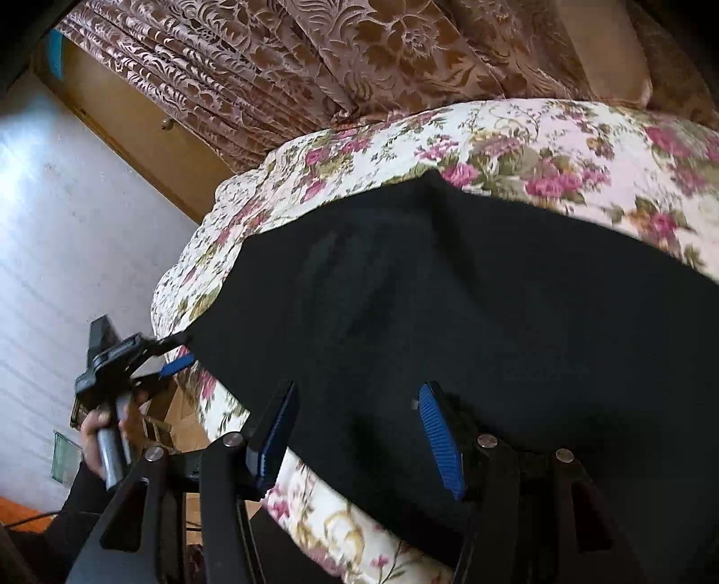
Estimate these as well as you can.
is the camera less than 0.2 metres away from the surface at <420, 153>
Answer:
No
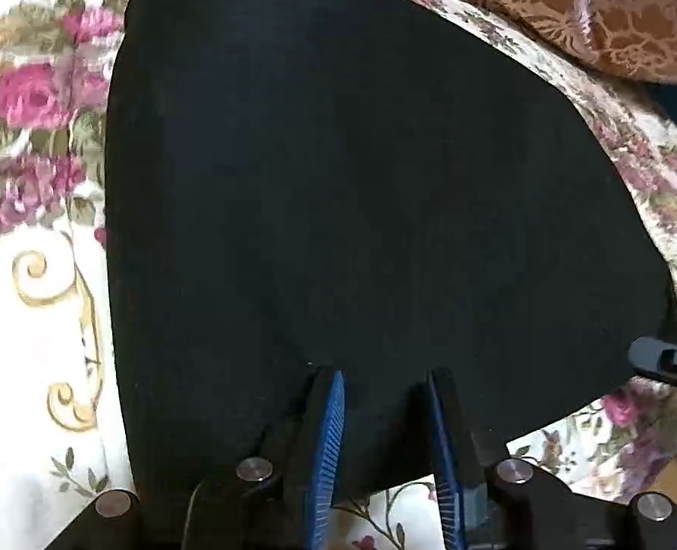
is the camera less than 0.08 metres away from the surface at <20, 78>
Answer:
No
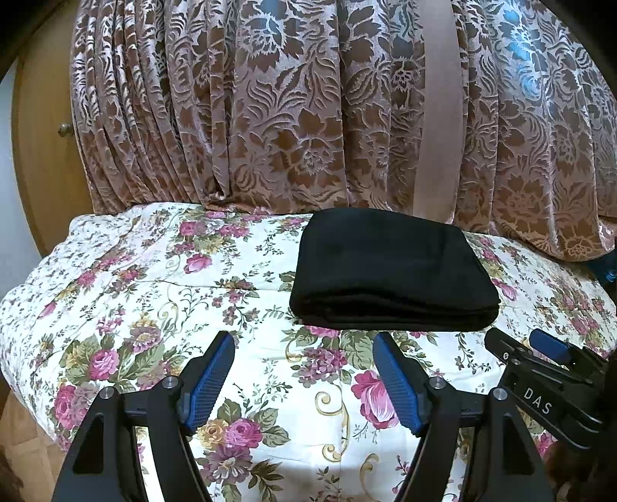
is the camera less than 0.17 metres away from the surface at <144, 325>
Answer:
No
